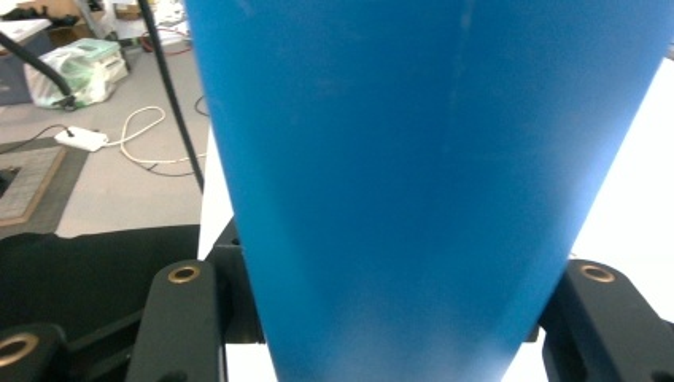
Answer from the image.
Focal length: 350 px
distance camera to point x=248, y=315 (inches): 3
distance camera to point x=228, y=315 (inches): 3
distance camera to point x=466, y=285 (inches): 2
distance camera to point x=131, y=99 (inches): 93
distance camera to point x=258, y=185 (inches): 2
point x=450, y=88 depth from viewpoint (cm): 4
